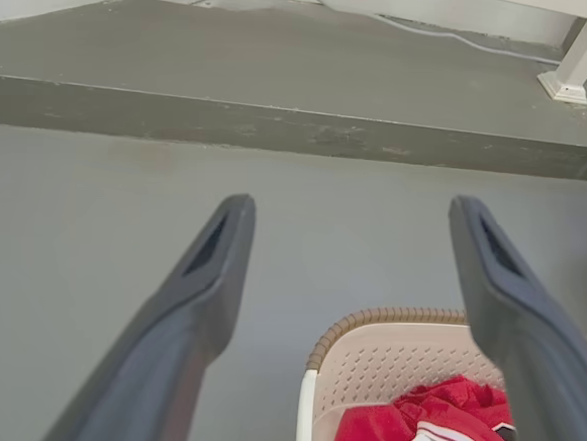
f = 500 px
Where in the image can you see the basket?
(386, 357)
